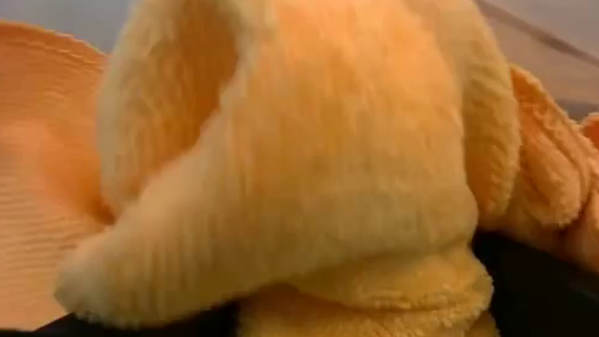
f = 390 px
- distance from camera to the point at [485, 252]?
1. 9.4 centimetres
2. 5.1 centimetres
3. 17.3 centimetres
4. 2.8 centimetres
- 1. 9.4 centimetres
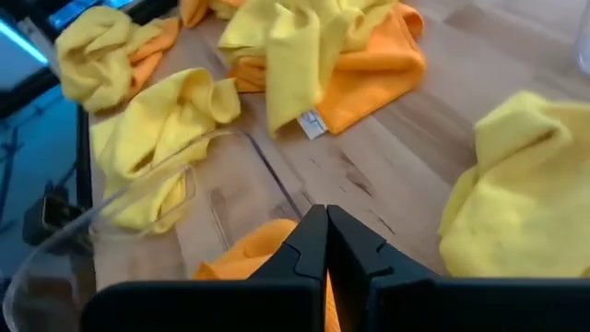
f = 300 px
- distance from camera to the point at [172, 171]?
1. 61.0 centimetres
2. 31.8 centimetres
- 2. 31.8 centimetres
